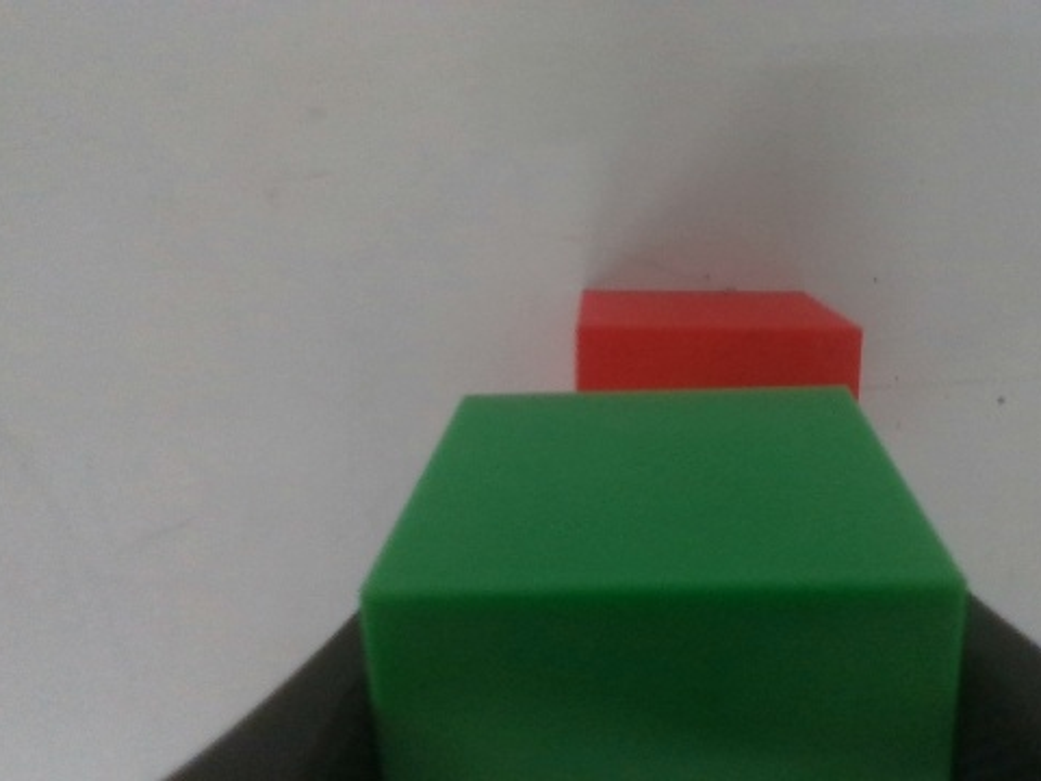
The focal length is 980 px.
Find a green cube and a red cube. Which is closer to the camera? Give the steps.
Green cube: at (664, 589), depth ≈ 8.8 cm
Red cube: at (660, 337), depth ≈ 16.2 cm
Depths: 8.8 < 16.2
Answer: green cube
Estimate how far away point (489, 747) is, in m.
0.092
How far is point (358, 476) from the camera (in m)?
0.211
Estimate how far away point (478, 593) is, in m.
0.087
